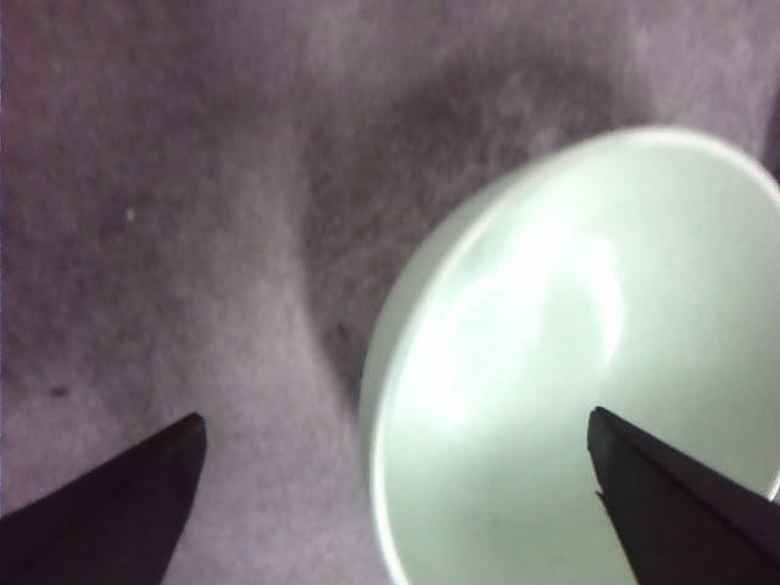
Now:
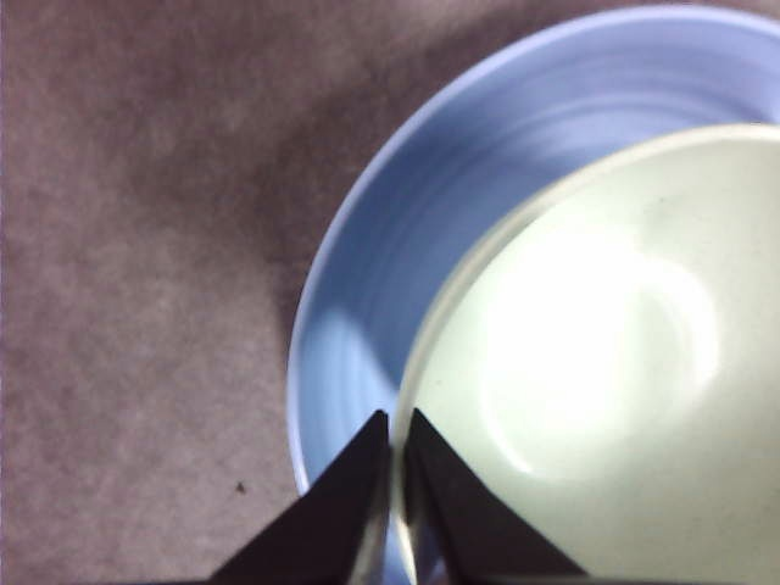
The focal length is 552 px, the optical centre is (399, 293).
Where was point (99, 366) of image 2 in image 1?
[678, 65]
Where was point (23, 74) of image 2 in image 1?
out of view
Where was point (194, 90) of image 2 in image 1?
out of view
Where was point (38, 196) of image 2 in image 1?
out of view
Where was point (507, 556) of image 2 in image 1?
on the gripper
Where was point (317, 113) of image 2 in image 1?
out of view
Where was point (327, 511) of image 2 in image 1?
on the gripper
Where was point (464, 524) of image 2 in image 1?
on the gripper
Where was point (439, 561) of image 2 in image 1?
on the gripper
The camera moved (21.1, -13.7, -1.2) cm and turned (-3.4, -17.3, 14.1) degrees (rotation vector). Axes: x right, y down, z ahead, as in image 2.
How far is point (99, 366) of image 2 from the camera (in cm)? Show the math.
Match in image 1: (678, 65)
Lens distortion: small
Without the rotation = (678, 65) rotated by (3.4, 17.3, -14.1) degrees = (853, -133)
Shift in x = 853 - 99 = 754 px
Pixels from centre = 853 - 399 = 454 px
Depth = (focal length · move right - pixels from centre · move ahead) / shift = (552 · 21.1 - 454 · (-1.2)) / 754 = (11647.2 - (-544.8)) / 754 = 12192 / 754 = 16.2 cm
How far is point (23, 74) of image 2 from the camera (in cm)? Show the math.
Match in image 1: out of view, so can't triangulate
Depth ≈ 14.7 cm
